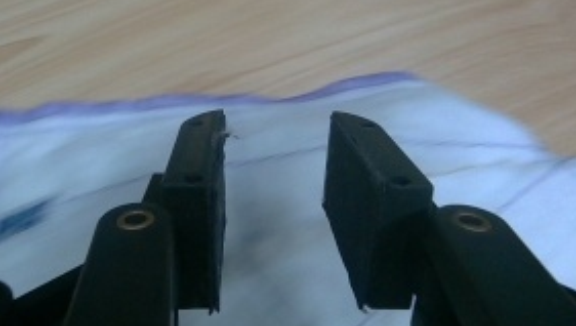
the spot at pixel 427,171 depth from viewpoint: 16.8 centimetres
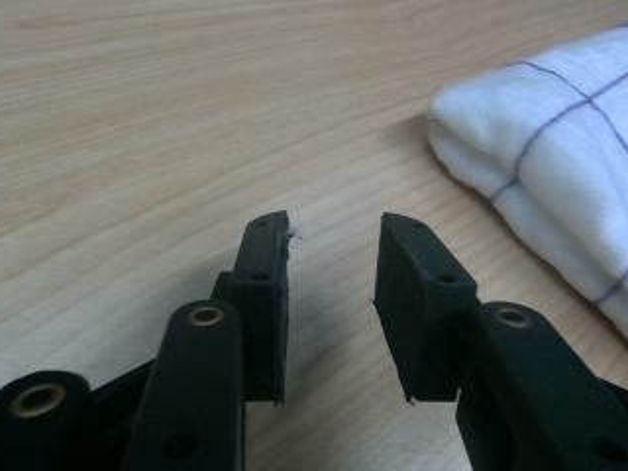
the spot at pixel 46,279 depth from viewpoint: 11.1 centimetres
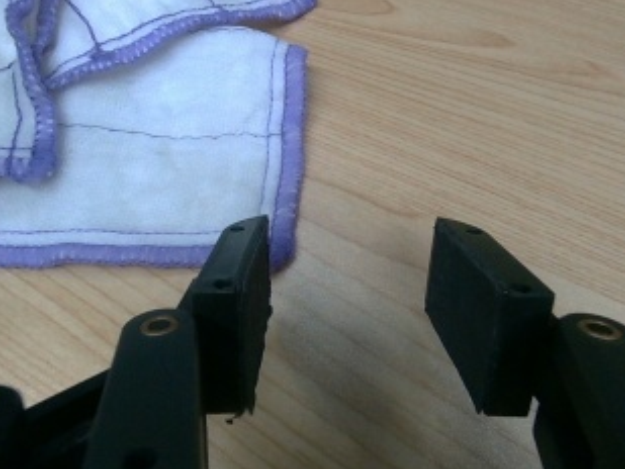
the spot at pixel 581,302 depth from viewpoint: 11.9 centimetres
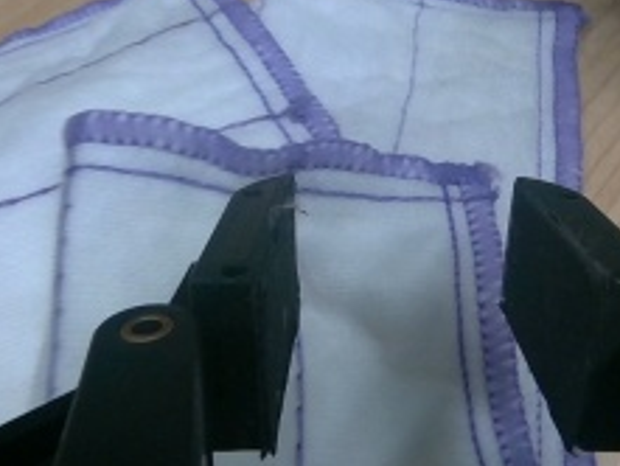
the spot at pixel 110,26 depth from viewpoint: 18.7 centimetres
